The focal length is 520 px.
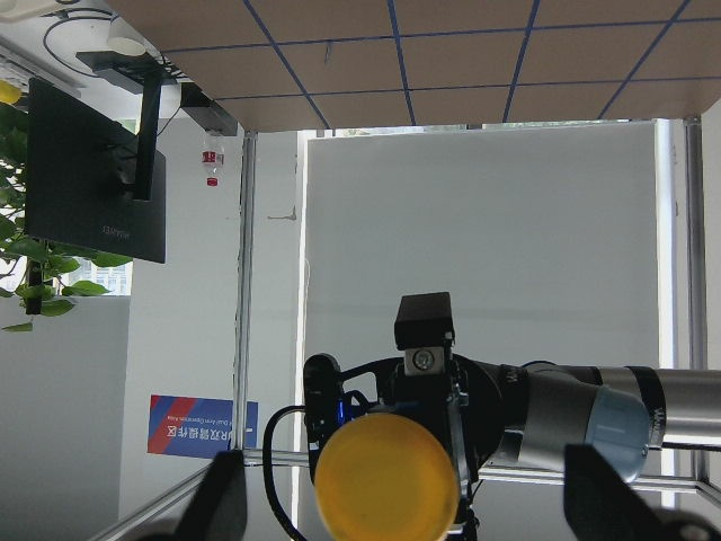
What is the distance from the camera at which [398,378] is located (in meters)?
0.256

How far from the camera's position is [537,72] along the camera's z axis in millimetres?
1090

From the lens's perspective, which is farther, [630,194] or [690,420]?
[630,194]

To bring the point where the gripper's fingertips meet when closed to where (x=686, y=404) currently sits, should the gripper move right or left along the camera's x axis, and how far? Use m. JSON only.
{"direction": "right", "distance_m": 0.266}

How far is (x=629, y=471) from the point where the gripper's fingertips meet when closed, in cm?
27.8

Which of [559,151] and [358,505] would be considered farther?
[559,151]

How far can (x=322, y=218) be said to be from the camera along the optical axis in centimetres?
262.8

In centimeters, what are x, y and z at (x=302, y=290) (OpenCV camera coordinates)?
(-29.6, 9.1, 260.5)

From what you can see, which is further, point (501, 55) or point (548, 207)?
point (548, 207)

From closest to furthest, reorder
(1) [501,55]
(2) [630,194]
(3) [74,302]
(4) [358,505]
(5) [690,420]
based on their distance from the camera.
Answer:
(4) [358,505] < (5) [690,420] < (1) [501,55] < (2) [630,194] < (3) [74,302]

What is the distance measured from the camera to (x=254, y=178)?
143.0 cm

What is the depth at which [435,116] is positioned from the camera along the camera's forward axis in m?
1.334

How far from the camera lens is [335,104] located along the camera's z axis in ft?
4.152

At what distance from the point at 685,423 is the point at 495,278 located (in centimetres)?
208.8

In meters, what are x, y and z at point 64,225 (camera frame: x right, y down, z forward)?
(-0.593, -0.092, 1.041)

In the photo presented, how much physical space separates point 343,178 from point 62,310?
164.4 centimetres

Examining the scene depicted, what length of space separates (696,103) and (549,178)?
1276mm

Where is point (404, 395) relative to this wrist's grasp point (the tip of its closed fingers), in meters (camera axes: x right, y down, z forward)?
(0.008, -0.001, 0.083)

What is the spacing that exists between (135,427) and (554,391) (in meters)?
2.627

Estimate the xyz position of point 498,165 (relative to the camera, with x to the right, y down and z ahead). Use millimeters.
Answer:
(659, -517, 2530)

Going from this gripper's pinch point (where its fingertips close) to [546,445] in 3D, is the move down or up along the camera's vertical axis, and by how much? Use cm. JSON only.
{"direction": "down", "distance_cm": 6.4}

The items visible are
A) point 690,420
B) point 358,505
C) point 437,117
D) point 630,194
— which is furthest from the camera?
point 630,194

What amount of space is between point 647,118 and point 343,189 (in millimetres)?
1537

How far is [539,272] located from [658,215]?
59.9 cm

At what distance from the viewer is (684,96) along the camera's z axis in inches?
46.55

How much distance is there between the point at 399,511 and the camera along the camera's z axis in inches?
4.87

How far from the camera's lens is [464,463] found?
23.7cm
